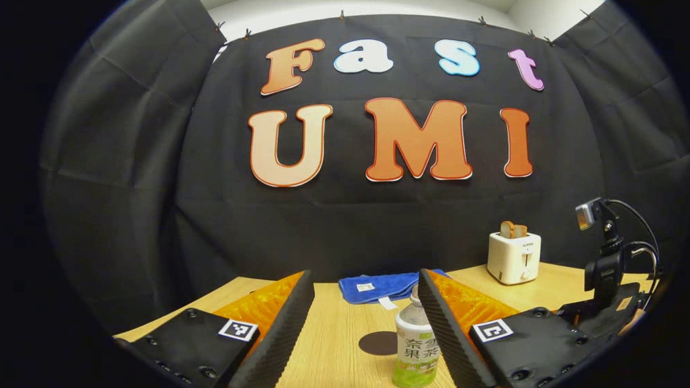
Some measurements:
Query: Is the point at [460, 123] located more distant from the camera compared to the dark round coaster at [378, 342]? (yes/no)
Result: yes
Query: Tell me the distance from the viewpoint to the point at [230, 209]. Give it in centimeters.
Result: 68.6 centimeters
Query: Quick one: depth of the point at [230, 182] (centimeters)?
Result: 68.7 centimeters
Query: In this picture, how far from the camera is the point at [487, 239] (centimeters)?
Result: 64.2 centimeters
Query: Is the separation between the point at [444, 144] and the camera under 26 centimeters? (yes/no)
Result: no
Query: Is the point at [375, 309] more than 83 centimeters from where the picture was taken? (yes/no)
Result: no
